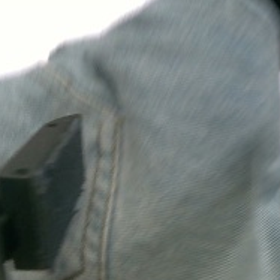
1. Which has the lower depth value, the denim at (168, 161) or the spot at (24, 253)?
The spot at (24, 253).
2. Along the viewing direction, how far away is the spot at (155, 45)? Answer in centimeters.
10.5 centimeters.
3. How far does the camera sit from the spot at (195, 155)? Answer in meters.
0.099 meters.
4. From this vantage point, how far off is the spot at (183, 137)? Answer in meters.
0.099 meters.
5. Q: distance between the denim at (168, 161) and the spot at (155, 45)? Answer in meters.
0.038 meters.
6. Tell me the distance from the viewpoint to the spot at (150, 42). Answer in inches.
4.2 inches.
